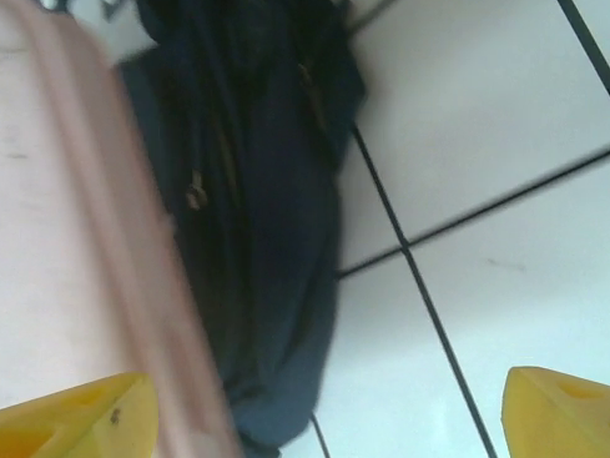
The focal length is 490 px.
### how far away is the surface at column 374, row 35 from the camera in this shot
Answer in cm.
21.9 centimetres

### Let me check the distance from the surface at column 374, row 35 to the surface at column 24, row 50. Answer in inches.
6.1 inches

